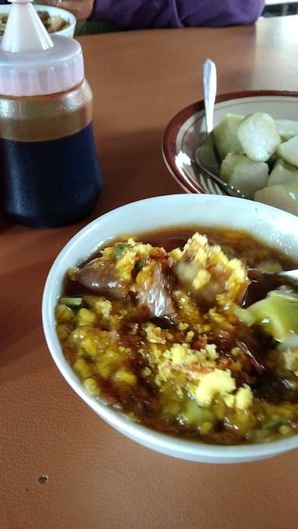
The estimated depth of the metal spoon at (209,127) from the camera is 73 cm.
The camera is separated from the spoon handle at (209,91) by 73 cm.
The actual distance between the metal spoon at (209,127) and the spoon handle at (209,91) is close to 3 cm.
